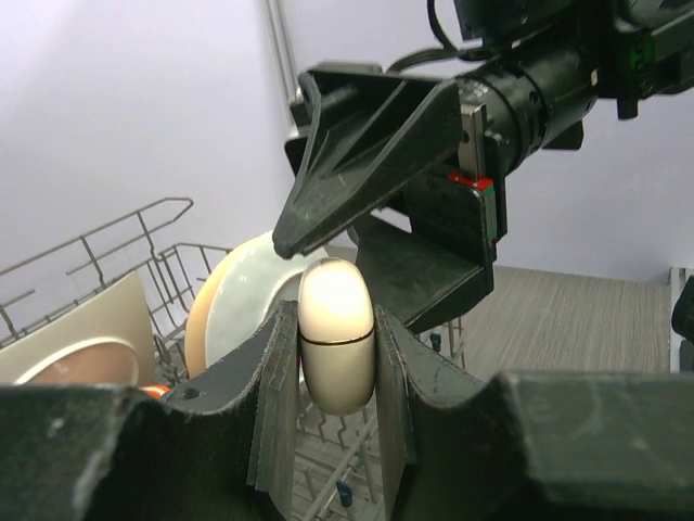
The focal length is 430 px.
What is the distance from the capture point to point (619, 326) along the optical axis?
0.589 metres

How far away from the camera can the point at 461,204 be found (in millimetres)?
182

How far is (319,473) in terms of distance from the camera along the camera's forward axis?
0.454m

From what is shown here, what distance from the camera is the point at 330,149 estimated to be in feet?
0.547

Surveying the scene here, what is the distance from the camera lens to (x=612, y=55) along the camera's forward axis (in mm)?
218

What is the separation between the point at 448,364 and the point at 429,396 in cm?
2.3

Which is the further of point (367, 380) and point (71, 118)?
point (71, 118)

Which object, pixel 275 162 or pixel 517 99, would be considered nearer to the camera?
pixel 517 99

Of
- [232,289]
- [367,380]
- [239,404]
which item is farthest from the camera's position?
[232,289]

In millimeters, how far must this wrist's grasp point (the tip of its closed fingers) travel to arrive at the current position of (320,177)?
49

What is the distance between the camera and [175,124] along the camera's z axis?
735 mm

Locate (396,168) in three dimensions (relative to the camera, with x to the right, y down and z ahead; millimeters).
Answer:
(16, -32, 143)

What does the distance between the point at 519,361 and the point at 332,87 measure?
18.89 inches

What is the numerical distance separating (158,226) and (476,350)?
55.7 cm

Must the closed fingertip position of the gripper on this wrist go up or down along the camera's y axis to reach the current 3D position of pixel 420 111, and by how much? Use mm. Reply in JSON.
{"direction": "up", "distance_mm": 68}

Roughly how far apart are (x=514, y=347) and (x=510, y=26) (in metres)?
0.473

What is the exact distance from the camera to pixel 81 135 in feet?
2.029

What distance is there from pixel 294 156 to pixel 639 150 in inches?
23.89

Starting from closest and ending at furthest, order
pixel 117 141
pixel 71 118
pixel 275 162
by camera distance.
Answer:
pixel 71 118 < pixel 117 141 < pixel 275 162

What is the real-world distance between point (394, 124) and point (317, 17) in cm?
79.3

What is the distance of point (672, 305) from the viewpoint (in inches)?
23.96

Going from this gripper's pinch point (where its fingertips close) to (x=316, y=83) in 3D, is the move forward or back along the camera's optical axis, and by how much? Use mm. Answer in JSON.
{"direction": "forward", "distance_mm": 49}

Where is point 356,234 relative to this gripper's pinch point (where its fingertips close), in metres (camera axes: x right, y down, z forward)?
(0.008, -0.033, 0.082)

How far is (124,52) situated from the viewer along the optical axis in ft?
2.136

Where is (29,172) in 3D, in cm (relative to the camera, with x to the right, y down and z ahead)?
(-43.3, -12.3, 57.3)

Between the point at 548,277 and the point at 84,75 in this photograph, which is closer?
the point at 84,75

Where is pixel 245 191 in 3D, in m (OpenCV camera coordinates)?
(-0.212, -0.147, 0.881)
